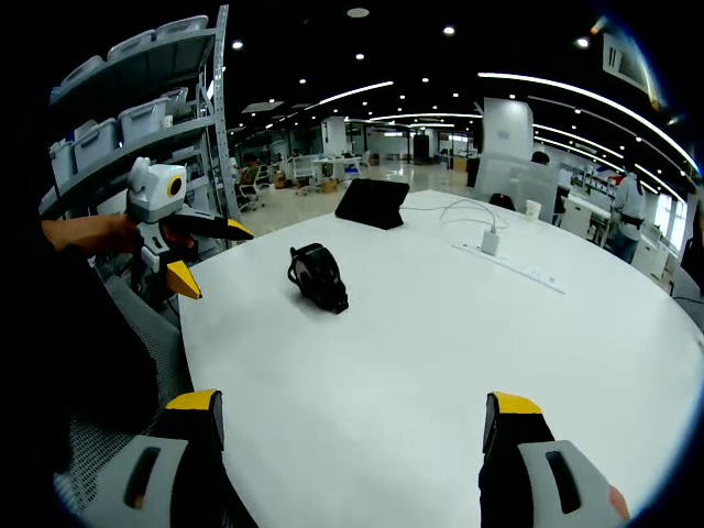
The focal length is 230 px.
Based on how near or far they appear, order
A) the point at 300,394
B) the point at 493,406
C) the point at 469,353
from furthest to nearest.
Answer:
the point at 469,353 > the point at 300,394 > the point at 493,406

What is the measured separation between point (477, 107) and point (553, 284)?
210.01 inches

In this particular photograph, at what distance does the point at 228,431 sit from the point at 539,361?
383 millimetres

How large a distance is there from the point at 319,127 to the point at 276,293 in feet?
20.07

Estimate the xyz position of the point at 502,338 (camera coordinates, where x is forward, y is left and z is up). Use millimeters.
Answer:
(266, -201, -82)

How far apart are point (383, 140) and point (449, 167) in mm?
1756

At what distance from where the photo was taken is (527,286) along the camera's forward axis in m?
0.36

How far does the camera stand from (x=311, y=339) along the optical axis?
0.30 meters

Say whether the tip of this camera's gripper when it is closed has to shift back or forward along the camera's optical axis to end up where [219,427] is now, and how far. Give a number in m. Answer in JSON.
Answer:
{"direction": "back", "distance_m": 0.049}

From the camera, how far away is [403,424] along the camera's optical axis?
191 millimetres

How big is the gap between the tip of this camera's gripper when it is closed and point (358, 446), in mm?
105

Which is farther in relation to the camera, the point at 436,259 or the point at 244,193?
the point at 244,193

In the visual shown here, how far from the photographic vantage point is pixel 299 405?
0.703 feet

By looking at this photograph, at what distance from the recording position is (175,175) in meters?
0.20

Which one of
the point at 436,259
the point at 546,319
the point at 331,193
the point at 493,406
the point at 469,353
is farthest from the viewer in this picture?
the point at 331,193

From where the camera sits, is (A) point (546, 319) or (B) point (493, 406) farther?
(A) point (546, 319)

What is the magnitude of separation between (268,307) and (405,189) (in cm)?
47.5

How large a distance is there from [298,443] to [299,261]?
0.25 meters

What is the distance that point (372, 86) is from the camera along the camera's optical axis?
3.71 meters

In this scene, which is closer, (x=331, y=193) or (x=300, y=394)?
(x=300, y=394)

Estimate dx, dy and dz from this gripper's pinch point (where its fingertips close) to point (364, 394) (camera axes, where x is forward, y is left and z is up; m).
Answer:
(0.099, -0.006, -0.060)

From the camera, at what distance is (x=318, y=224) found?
0.68 metres

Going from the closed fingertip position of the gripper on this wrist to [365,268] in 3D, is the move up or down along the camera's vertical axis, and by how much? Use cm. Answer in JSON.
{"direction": "up", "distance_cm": 8.0}

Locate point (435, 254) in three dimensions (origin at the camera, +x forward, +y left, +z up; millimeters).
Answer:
(475, -170, 51)

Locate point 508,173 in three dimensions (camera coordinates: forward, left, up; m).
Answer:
(0.916, -0.788, 0.540)

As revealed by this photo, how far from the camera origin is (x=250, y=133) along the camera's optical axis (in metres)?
4.76

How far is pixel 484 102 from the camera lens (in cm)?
323.9
